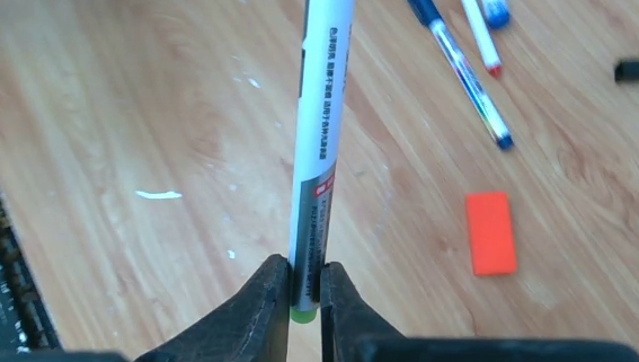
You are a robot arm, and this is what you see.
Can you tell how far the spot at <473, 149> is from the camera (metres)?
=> Roughly 0.322 m
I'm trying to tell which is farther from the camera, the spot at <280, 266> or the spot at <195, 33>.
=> The spot at <195, 33>
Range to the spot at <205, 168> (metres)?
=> Roughly 0.349 m
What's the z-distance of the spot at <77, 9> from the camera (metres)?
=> Roughly 0.404 m
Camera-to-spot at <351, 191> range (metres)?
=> Roughly 0.328 m
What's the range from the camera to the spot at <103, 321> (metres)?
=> Roughly 0.331 m
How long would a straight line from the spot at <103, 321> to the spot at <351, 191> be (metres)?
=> Roughly 0.195 m
